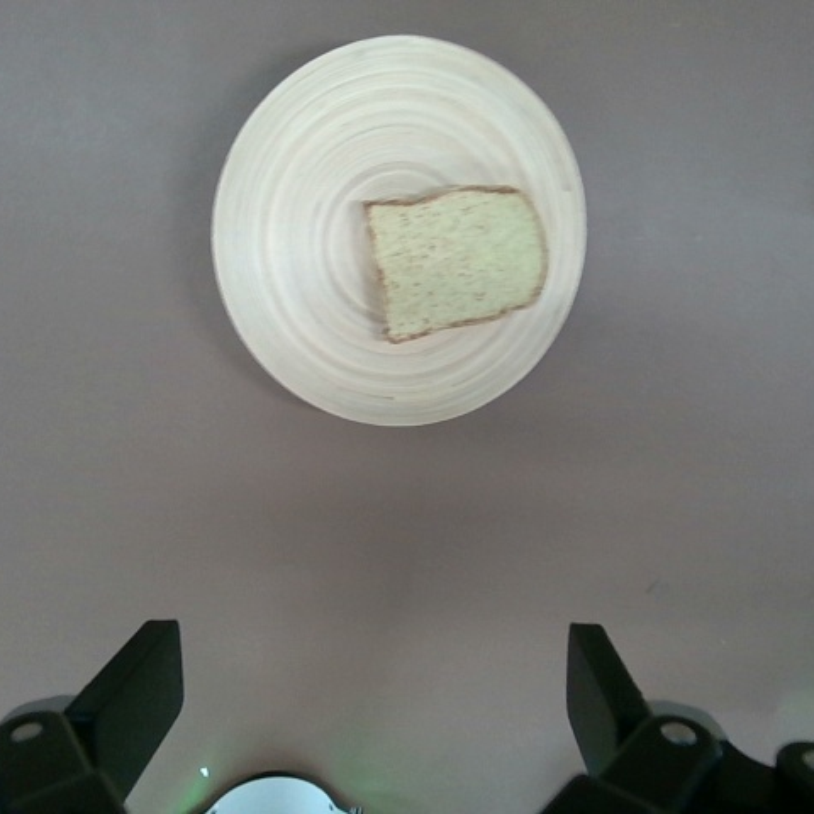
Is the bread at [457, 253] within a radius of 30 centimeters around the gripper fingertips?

nope

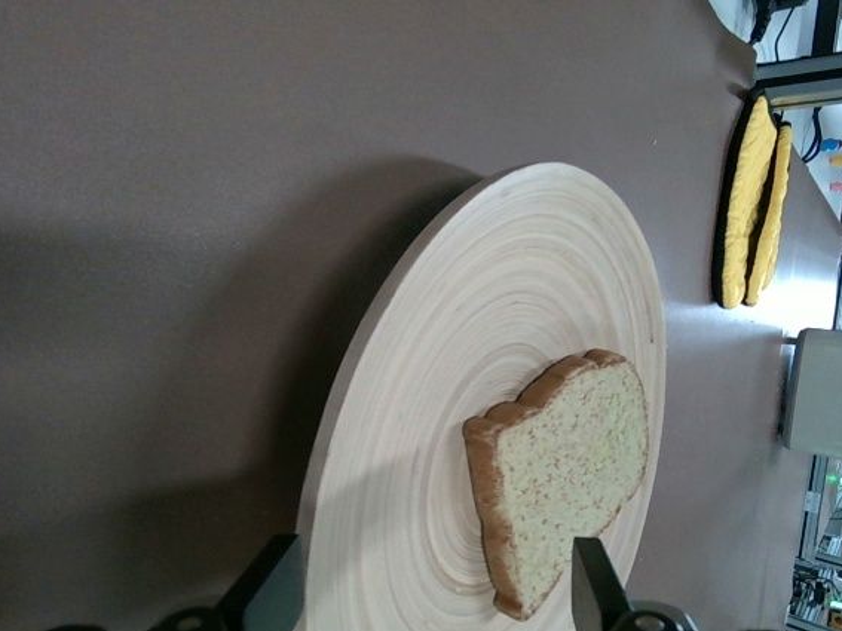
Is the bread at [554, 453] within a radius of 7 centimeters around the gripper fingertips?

nope

